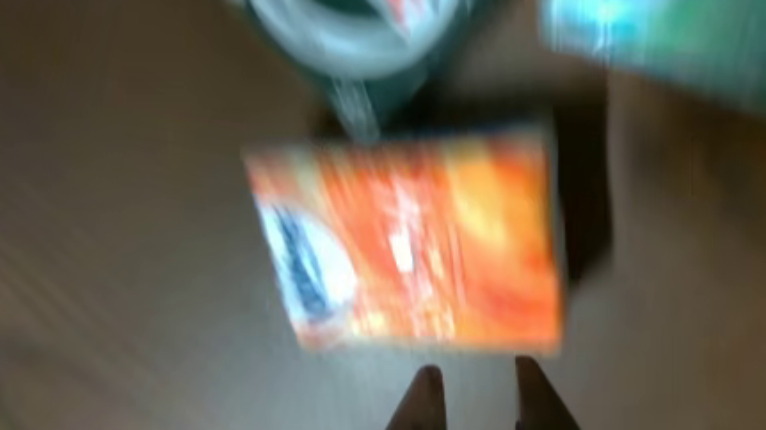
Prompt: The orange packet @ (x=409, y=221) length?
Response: Roughly 7.0 centimetres.

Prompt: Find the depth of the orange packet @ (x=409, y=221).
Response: I'd estimate 13.2 centimetres.

